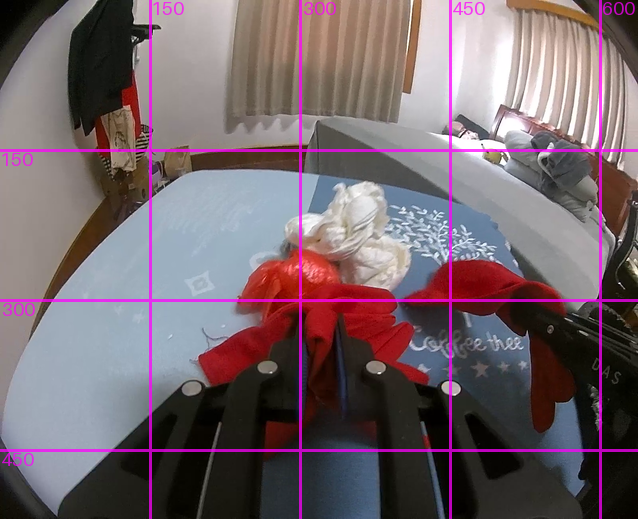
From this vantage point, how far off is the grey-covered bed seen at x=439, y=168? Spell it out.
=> seven hundred sixty millimetres
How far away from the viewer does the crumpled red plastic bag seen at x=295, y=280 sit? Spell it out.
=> one hundred fifty-eight millimetres
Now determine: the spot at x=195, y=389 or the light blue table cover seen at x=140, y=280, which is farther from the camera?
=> the light blue table cover seen at x=140, y=280
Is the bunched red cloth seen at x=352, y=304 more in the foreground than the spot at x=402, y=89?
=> yep
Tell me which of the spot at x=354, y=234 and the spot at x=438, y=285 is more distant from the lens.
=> the spot at x=438, y=285
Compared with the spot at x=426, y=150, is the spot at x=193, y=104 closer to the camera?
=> nope
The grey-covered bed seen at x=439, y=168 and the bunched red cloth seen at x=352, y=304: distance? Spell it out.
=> eight hundred thirty-five millimetres
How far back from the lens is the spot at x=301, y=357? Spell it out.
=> eighty-one millimetres
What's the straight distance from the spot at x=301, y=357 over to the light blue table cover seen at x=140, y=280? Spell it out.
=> two hundred seven millimetres
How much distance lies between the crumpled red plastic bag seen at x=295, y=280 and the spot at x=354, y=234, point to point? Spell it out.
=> fifty millimetres
